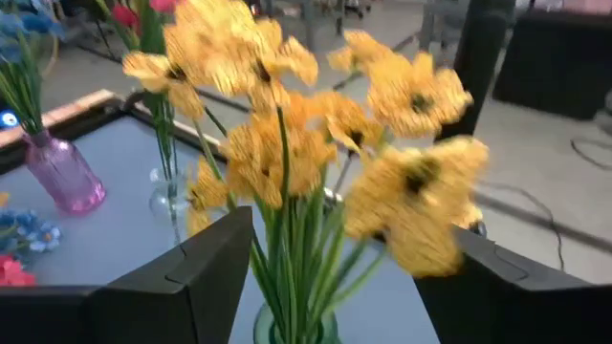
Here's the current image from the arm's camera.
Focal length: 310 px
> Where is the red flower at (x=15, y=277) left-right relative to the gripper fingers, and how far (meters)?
0.319 meters left
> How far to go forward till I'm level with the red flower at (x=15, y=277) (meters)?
0.170 meters
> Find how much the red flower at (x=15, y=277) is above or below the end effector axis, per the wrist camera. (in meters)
0.166 meters down
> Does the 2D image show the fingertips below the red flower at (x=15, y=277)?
no
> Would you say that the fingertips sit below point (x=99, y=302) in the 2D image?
no
